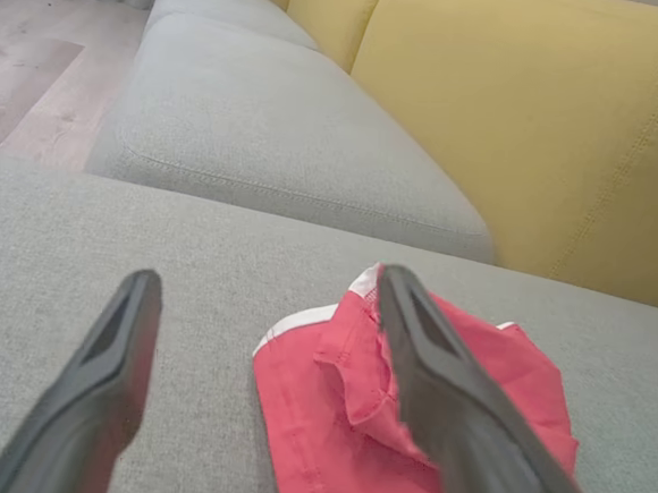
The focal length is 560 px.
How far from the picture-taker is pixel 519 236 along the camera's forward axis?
0.836 meters

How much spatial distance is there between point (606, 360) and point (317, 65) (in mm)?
1087

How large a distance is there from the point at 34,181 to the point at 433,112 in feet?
2.882

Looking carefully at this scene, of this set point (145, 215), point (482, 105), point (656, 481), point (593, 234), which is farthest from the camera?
point (482, 105)

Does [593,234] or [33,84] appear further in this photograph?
[33,84]

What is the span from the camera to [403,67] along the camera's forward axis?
4.379 feet

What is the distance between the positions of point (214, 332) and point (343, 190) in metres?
0.426

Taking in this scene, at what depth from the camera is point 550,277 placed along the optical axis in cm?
80.0

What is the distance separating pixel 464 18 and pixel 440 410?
46.49 inches

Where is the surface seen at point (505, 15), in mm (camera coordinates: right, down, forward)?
(312, -413, 1014)

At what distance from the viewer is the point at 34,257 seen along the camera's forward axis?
326mm

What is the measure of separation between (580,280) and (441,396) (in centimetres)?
77.9

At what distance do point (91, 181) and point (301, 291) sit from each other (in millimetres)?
217

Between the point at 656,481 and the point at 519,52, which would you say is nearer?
the point at 656,481

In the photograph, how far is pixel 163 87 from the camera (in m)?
0.808

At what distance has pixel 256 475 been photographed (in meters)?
0.252

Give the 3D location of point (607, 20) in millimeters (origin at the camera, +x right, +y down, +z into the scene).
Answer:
(390, -319, 812)

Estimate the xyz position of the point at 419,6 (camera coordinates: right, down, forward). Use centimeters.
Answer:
(21.3, -57.4, 133.7)

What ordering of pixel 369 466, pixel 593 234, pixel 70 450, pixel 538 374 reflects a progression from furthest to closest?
pixel 593 234
pixel 538 374
pixel 369 466
pixel 70 450

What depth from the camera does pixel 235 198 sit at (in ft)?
2.188

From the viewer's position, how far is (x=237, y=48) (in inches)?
46.77

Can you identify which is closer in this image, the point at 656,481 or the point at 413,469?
the point at 413,469

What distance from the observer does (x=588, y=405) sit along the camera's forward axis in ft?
1.279
